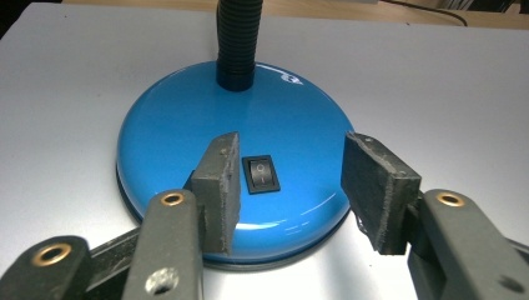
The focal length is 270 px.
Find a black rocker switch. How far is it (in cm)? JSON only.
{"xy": [257, 165], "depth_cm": 13.3}
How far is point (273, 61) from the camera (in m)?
0.240
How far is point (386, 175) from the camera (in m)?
0.074
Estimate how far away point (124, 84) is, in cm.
19.4
